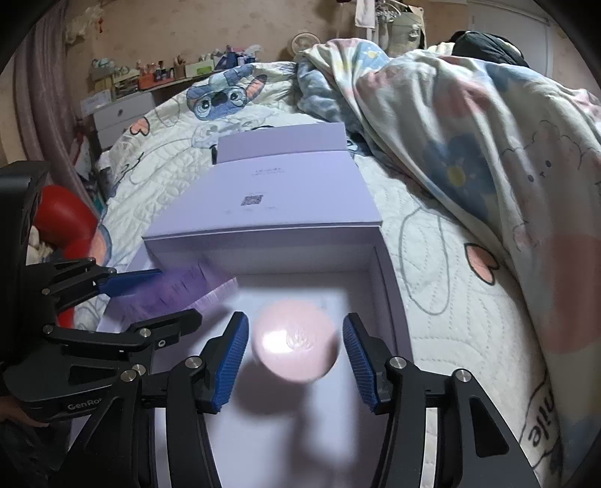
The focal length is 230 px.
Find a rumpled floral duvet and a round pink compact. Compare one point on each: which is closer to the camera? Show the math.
Rumpled floral duvet: pixel (470, 131), depth: about 20.4 cm
Round pink compact: pixel (295, 346), depth: about 10.3 cm
Depths: 10.3 < 20.4
Answer: round pink compact
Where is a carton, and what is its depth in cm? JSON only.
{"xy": [275, 194], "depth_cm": 21.7}
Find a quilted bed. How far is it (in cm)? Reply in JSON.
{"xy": [431, 263], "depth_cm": 20.3}
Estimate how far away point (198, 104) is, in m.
0.50
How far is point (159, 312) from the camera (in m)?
0.14
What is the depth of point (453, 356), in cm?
14.3
